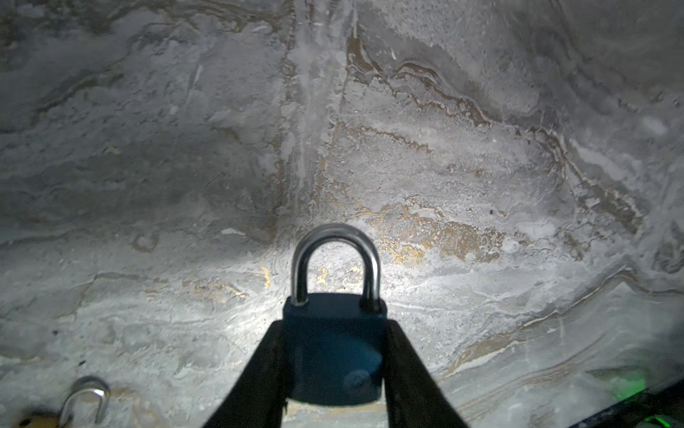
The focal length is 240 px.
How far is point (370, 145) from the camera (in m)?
0.171
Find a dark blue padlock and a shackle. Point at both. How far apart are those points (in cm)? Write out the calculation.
Dark blue padlock: at (333, 324), depth ≈ 8.1 cm
Shackle: at (367, 250), depth ≈ 8.3 cm
Gap in the image plane ≈ 2.6 cm
Depth gap = 8.3 - 8.1 = 0.2 cm
Straight-line distance = sqrt(gap in the image plane^2 + depth gap^2) = sqrt(2.6^2 + 0.2^2) = 2.6 cm
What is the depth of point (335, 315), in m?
0.082
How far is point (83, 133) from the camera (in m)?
0.138
